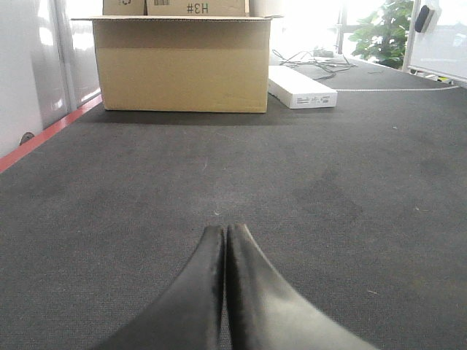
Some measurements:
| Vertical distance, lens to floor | 247 mm |
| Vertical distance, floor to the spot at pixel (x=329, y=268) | 0 mm |
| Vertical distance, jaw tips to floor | 175 mm |
